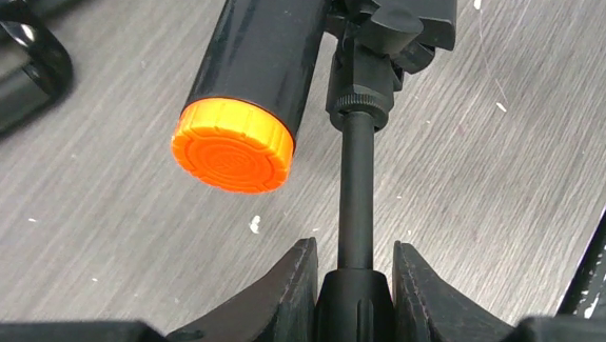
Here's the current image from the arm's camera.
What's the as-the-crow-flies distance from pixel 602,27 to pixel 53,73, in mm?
376

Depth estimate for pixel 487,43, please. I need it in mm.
318

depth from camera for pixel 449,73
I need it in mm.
312

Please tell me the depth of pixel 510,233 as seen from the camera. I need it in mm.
280

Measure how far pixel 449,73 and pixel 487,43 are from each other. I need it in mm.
39

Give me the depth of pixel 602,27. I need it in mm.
321

